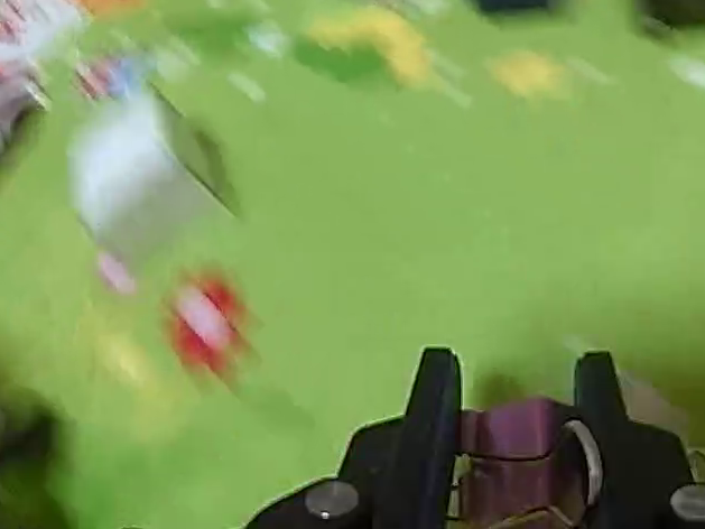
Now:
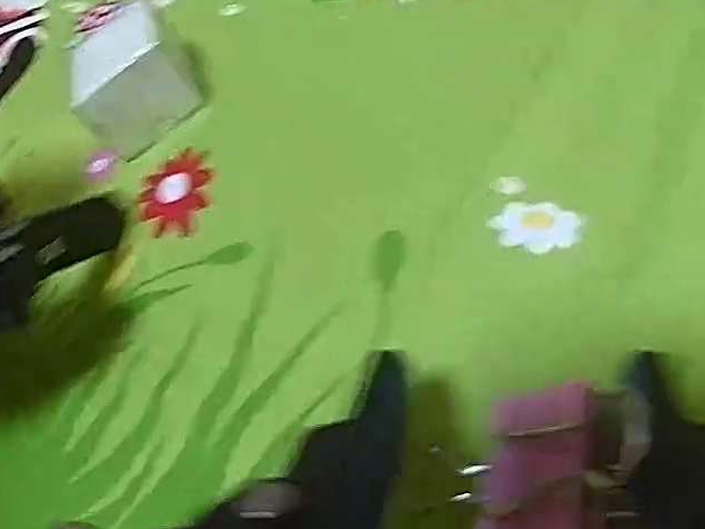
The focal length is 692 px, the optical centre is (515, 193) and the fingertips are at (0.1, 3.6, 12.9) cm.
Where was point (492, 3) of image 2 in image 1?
[552, 110]
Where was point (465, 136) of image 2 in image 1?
[531, 279]
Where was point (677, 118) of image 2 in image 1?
out of view
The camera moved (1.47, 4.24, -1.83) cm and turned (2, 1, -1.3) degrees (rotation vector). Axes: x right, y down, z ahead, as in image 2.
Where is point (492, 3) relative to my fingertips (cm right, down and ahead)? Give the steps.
Match in image 1: (552, 110)
Lens distortion: small
Corrected for the turn = (552, 110) rotated by (-2, -1, 1.3) degrees = (541, 135)
Shift in y = 135 - 3 = 132 px
Pixels from centre = 135 - 193 = -58 px
Depth = (focal length * move down - pixels from centre * move ahead) / shift = (692 * 4.24 - (-58) * (-1.83)) / 132 = (2934.08 - 106.14) / 132 = 2827.94 / 132 = 21.4 cm
Right of the camera = (x - centre x) * depth / focal length = (492 - 515) * 21.4 / 692 = -0.7 cm
Down from the camera = (y - centre y) * depth / focal length = (3 - 193) * 21.4 / 692 = -5.9 cm
Offset = (right, down, depth) - fingertips = (-0.7, -5.9, 21.4) - (0.1, 3.6, 12.9) = (-0.8, -9.5, 8.5) cm
Would the fingertips close on that exact spot? no
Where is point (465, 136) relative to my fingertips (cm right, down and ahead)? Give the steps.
Match in image 1: (531, 279)
Lens distortion: small
Corrected for the turn = (531, 279) rotated by (-2, -1, 1.3) degrees = (517, 304)
Shift in y = 304 - 136 = 168 px
Pixels from centre = 304 - 193 = 111 px
Depth = (focal length * move down - pixels from centre * move ahead) / shift = (692 * 4.24 - 111 * (-1.83)) / 168 = (2934.08 - (-203.13)) / 168 = 3137.21 / 168 = 18.7 cm
Right of the camera = (x - centre x) * depth / focal length = (465 - 515) * 18.7 / 692 = -1.4 cm
Down from the camera = (y - centre y) * depth / focal length = (136 - 193) * 18.7 / 692 = -1.5 cm
Offset = (right, down, depth) - fingertips = (-1.4, -1.5, 18.7) - (0.1, 3.6, 12.9) = (-1.5, -5.1, 5.8) cm
Would the fingertips close on that exact spot? no
